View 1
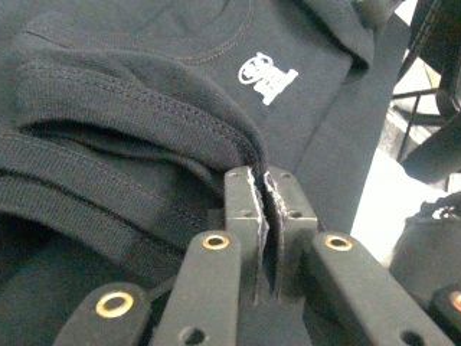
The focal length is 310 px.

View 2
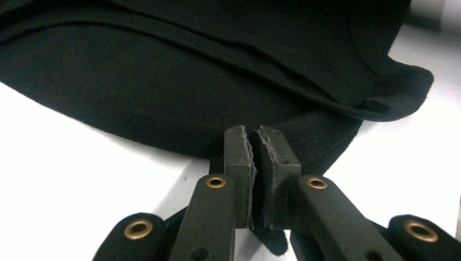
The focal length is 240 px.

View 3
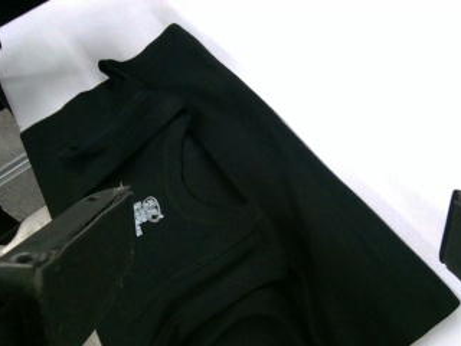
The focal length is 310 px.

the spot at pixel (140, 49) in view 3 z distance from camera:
36.7 cm
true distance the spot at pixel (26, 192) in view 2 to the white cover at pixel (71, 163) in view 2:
2.1 cm
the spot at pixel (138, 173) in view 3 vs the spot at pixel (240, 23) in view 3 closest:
The spot at pixel (138, 173) in view 3
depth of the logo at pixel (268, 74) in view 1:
16.7 cm
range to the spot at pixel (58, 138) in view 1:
9.4 cm
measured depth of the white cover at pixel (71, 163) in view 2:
11.5 cm
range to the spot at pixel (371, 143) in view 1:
19.2 cm
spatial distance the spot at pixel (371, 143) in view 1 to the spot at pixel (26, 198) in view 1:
18.0 cm
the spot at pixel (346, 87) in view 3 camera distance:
27.1 cm
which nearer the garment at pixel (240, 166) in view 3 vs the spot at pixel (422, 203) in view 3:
The spot at pixel (422, 203) in view 3
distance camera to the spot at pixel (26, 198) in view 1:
8.2 cm
